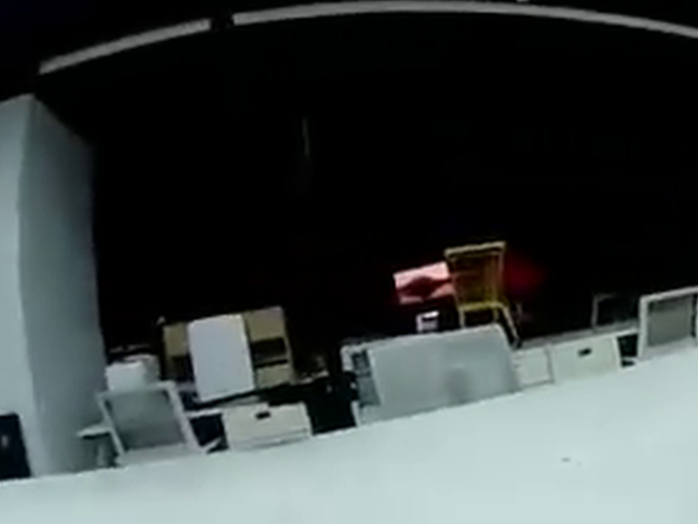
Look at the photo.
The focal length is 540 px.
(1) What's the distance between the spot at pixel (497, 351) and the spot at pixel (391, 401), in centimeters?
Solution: 37.5
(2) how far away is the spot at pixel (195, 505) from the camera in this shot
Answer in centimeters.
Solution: 65.1
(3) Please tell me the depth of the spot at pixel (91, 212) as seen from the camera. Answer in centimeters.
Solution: 336.5
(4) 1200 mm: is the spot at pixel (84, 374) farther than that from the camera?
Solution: yep
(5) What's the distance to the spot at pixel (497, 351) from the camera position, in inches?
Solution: 63.3
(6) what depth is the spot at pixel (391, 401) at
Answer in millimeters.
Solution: 1547
